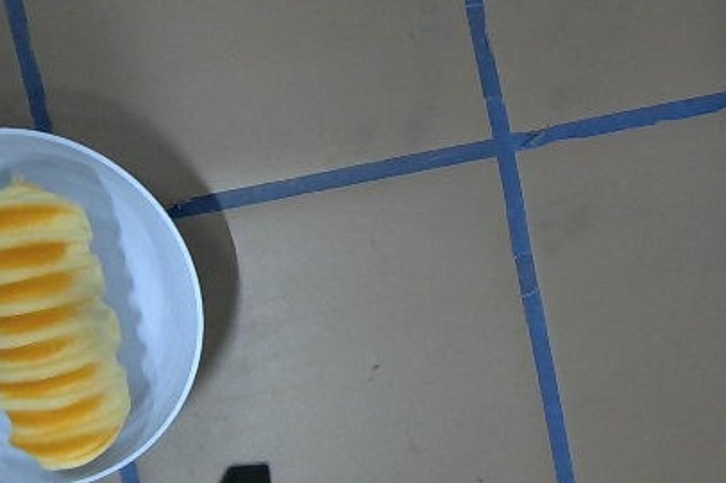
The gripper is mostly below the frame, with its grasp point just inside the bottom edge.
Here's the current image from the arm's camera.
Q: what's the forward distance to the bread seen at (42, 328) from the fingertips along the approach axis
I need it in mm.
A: 261 mm.
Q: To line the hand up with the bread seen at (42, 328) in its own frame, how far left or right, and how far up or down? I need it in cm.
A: Left 22.6 cm / down 4.8 cm.
